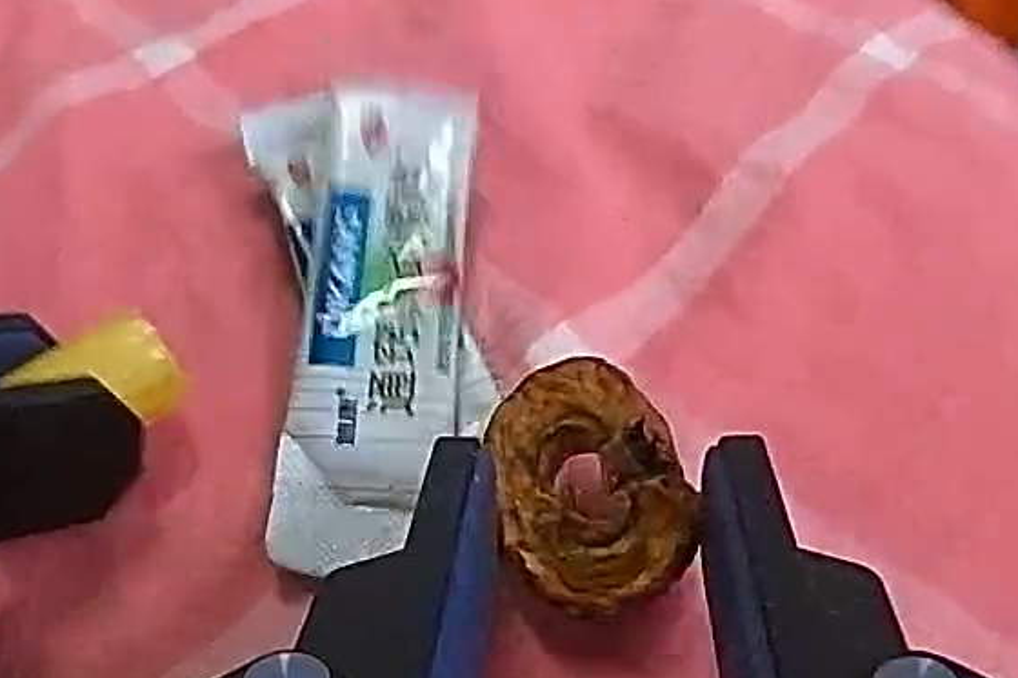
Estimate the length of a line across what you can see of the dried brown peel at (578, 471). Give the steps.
True span ≈ 2.9 cm
Edges: (538, 371), (632, 604)
Span in the image = sqrt((632 - 538)^2 + (604 - 371)^2) = 251 px
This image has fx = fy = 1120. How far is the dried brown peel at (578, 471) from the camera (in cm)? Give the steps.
Depth = focal length * true span / span in the image = 1120 * 2.9 / 251 = 12.9 cm
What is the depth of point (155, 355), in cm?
12.8
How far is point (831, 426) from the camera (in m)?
0.145
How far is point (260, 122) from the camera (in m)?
0.172
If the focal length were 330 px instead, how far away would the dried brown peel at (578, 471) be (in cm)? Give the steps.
Depth = focal length * true span / span in the image = 330 * 2.9 / 251 = 3.8 cm
